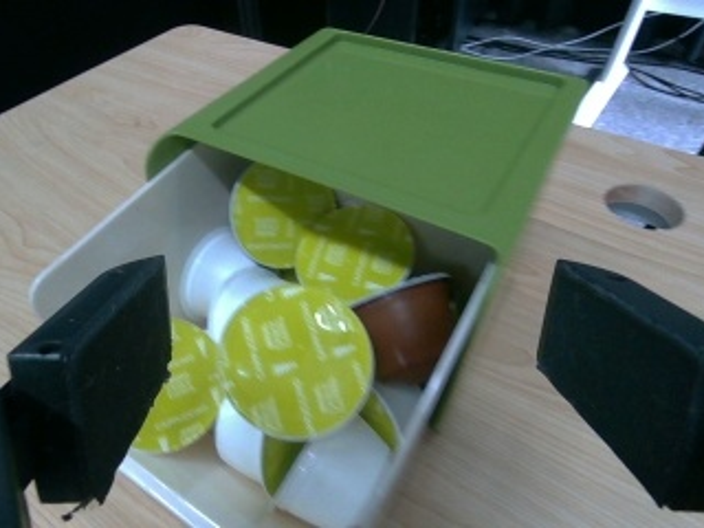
Question: Let me know the depth of the spot at (71, 155). [m] Round it. Format: JSON
Answer: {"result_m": 0.40}

Question: Judging by depth only, is the spot at (568, 190) nearer to the viewer than the spot at (676, 344)? Format: JSON
Answer: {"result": false}

Question: What's the depth of the spot at (324, 375) in this frame (m)? Round it. Format: JSON
Answer: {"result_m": 0.16}

Question: how far away is the spot at (430, 218) from the camera in this shot
[m] Round it. Format: JSON
Answer: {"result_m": 0.16}

